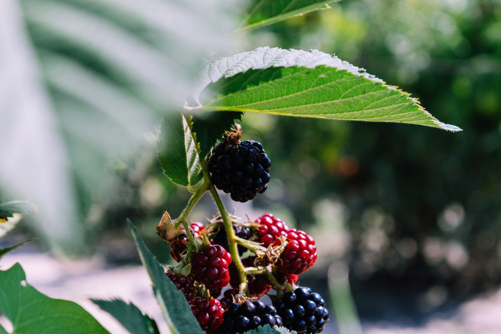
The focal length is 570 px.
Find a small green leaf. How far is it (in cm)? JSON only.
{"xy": [307, 90], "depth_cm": 16.9}
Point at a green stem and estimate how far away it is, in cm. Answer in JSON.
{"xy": [228, 231], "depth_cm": 21.4}
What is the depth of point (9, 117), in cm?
9.6
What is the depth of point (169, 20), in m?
0.10
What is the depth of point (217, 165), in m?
0.21
